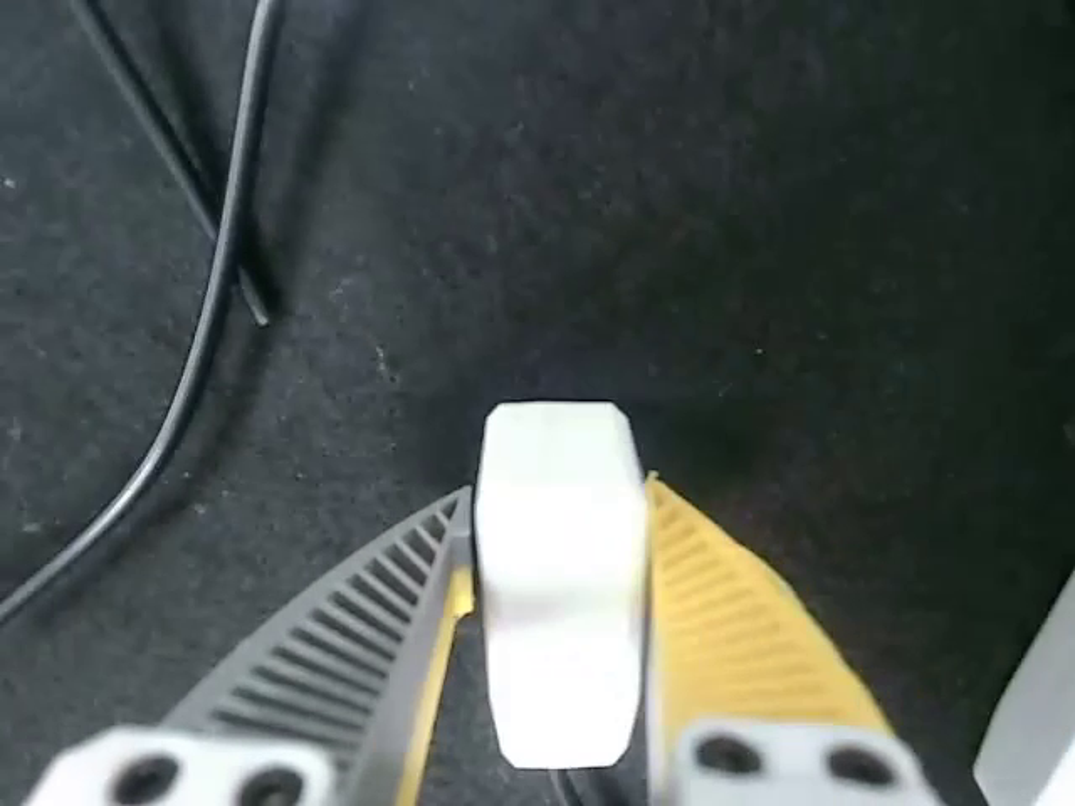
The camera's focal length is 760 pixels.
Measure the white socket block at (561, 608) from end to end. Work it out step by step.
True span ≈ 5.5 cm
Edge pixels: (561, 403), (561, 766)
Span in pixels = 766 − 403 = 363 px
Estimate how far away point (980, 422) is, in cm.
11.7
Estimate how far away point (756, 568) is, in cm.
10.1
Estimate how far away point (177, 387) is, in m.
0.124
